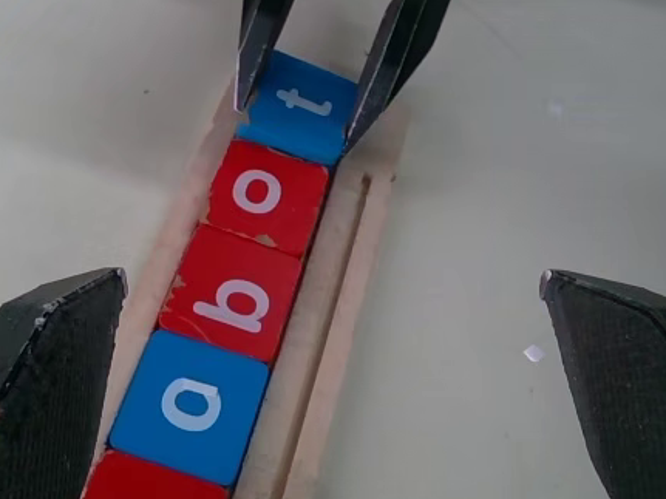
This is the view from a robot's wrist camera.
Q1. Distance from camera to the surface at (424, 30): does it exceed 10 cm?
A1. Yes

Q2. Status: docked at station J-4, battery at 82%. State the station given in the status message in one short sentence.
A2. The station is J-4.

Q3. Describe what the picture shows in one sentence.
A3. A row of red and blue tiles with white letters sits in a light wooden holder on a pale surface, with dark gripper parts at the edges of the view.

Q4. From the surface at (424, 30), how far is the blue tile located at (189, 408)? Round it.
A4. Roughly 12 cm

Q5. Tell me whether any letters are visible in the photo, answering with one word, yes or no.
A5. Yes

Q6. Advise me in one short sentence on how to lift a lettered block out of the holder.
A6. Grip the block firmly by its opposite sides and lift it straight up so its neighbours stay in place.

